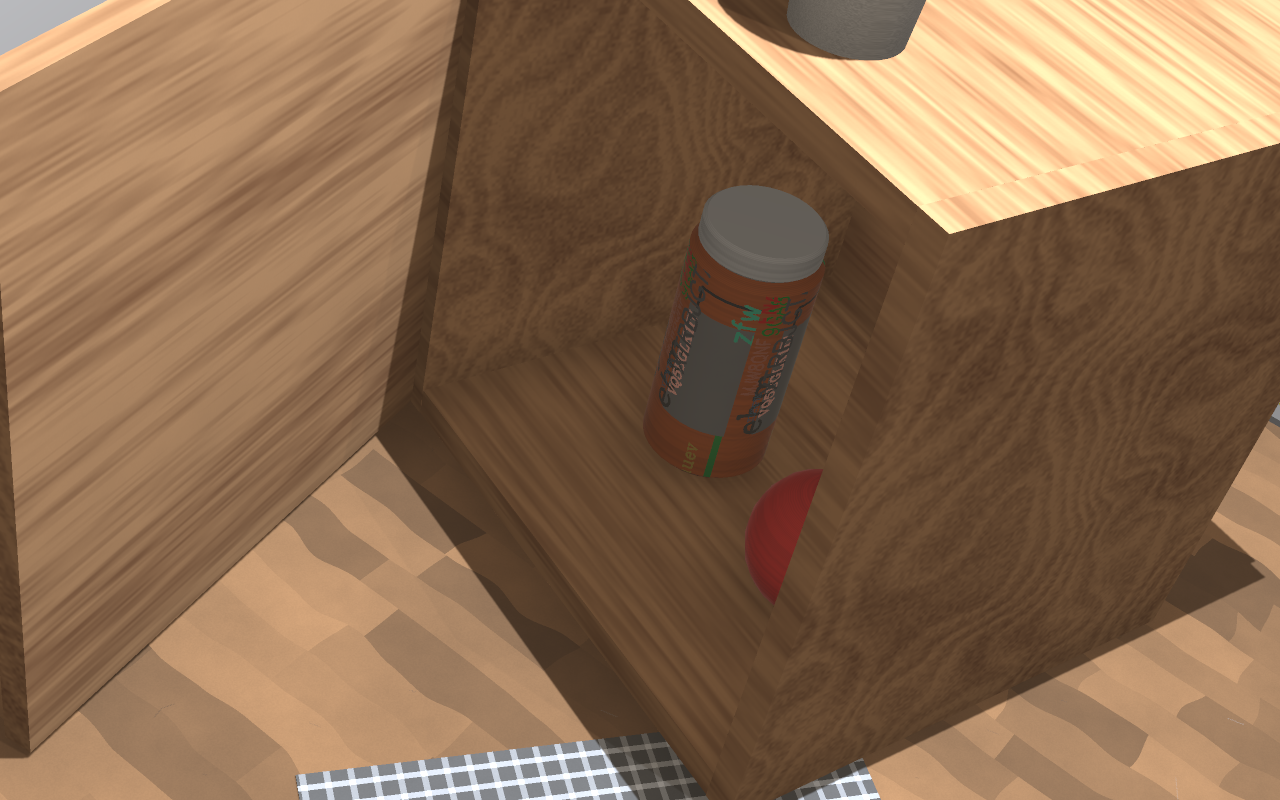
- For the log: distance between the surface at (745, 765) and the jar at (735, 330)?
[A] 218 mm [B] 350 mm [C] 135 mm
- A
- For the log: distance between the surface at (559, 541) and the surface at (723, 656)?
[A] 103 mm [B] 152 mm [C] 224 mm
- A
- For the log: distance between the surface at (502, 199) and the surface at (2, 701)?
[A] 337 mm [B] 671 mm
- A
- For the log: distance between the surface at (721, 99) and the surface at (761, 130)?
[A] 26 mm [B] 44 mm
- B
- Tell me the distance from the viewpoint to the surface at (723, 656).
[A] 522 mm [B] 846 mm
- B
